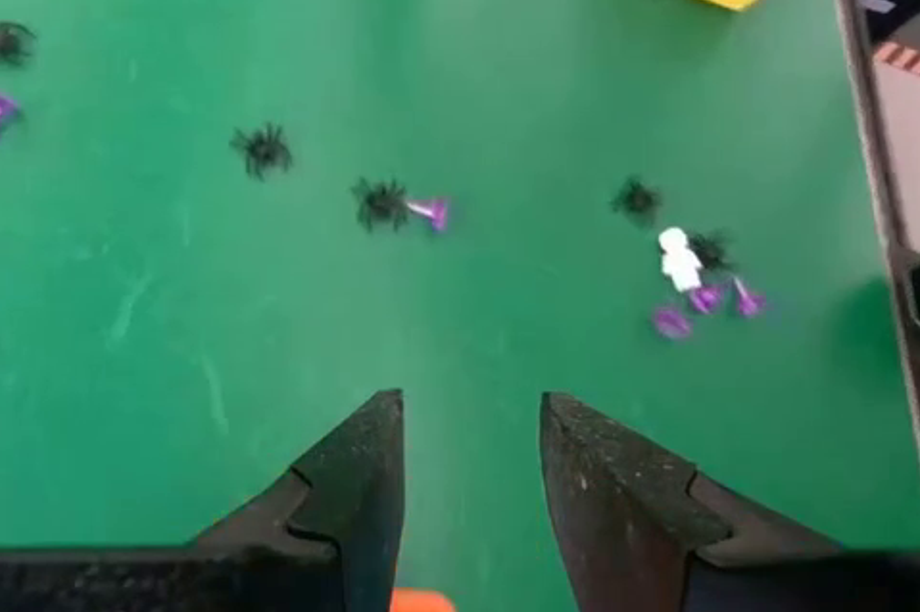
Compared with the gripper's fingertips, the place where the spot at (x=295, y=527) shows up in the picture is lower.
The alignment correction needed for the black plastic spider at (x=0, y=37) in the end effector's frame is 225 mm to the left and 79 mm up.
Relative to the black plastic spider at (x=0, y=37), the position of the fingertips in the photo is lower.
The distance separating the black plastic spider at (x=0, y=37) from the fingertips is 343 mm.
